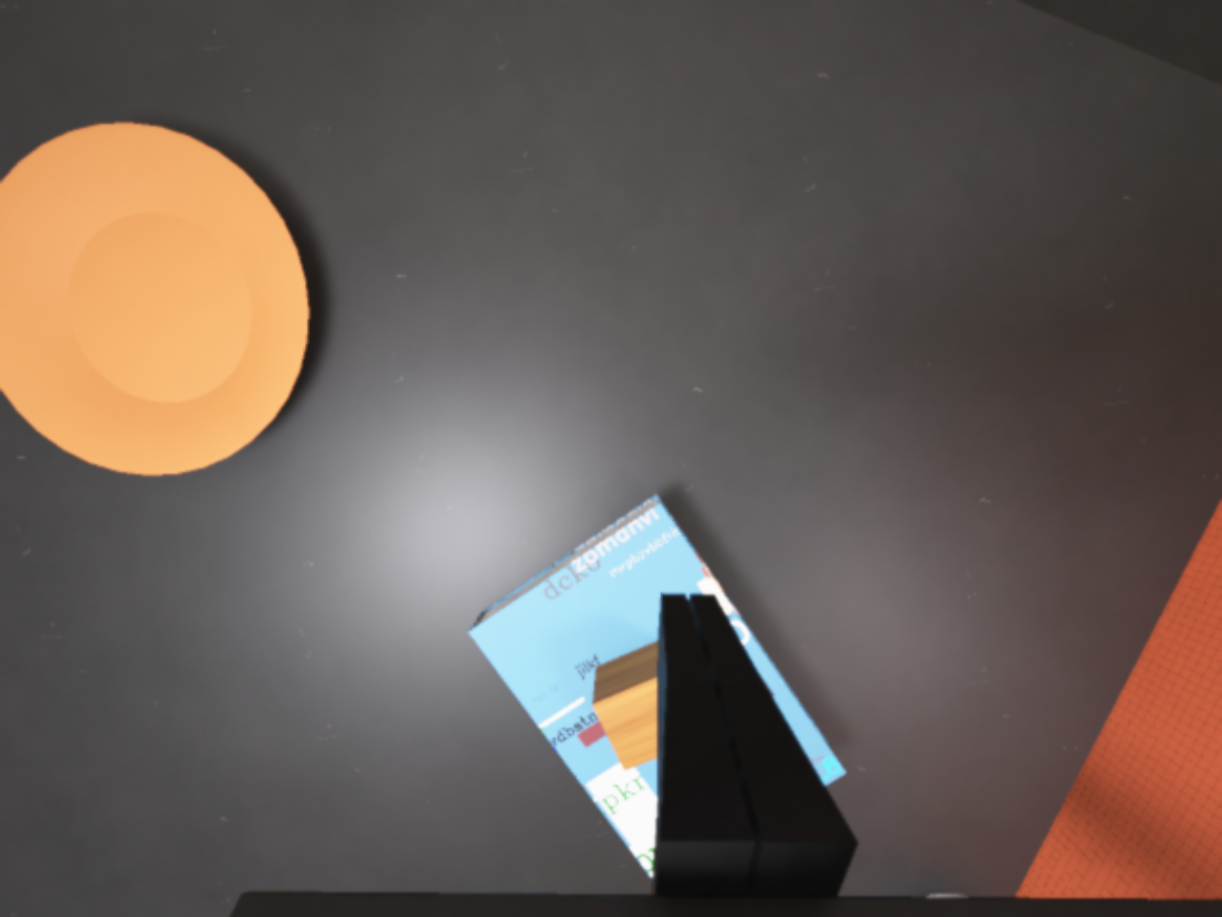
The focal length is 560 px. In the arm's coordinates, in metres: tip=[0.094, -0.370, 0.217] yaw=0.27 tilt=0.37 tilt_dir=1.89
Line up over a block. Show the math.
Block: pixel (629, 703)
Where the gripper would land: (644, 478)
Offset right in the image ≈ -0.009 m
Offset up in the image ≈ -0.099 m
Image right, in the arm's axes = (cos(yaw), sin(yaw)) = (cos(0.27), sin(0.27)) = (0.964, 0.267)
Image up, in the arm's axes = (-sin(yaw), cos(yaw)) = (-0.267, 0.964)
Move = offset right × image right + offset up × image up = -0.009 × (0.964, 0.267) + (-0.099) × (-0.267, 0.964) = (0.018, -0.098) m
Target = tip + move = (0.094, -0.370) + (0.018, -0.098) = (0.112, -0.468) m
Length of the move = √(0.018² + (-0.098)²) = 0.100 m
Lined up to begin with (within 0.02 m)? 0.100 ≥ 0.02, so no
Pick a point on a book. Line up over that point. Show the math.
Book: pixel (602, 629)
Where the gripper would land: (644, 478)
Offset right in the image ≈ -0.023 m
Offset up in the image ≈ -0.079 m
Image right, in the arm's axes = (cos(yaw), sin(yaw)) = (cos(0.27), sin(0.27)) = (0.964, 0.267)
Image up, in the arm's axes = (-sin(yaw), cos(yaw)) = (-0.267, 0.964)
Move = offset right × image right + offset up × image up = -0.023 × (0.964, 0.267) + (-0.079) × (-0.267, 0.964) = (-0.001, -0.082) m
Target = tip + move = (0.094, -0.370) + (-0.001, -0.082) = (0.093, -0.452) m
Length of the move = √((-0.001)² + (-0.082)²) = 0.082 m
Lined up to begin with (within 0.02 m)? 0.082 ≥ 0.02, so no
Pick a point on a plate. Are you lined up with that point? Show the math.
Plate: pixel (146, 298)
Where the gripper would land: (644, 478)
Offset right in the image ≈ -0.281 m
Offset up in the image ≈ 0.098 m
Image right, in the arm's axes = (cos(yaw), sin(yaw)) = (cos(0.27), sin(0.27)) = (0.964, 0.267)
Image up, in the arm's axes = (-sin(yaw), cos(yaw)) = (-0.267, 0.964)
Move = offset right × image right + offset up × image up = -0.281 × (0.964, 0.267) + 0.098 × (-0.267, 0.964) = (-0.297, 0.019) m
Target = tip + move = (0.094, -0.370) + (-0.297, 0.019) = (-0.203, -0.351) m
Length of the move = √((-0.297)² + 0.019²) = 0.298 m
Lined up (within 0.02 m)? 0.298 ≥ 0.02, so no
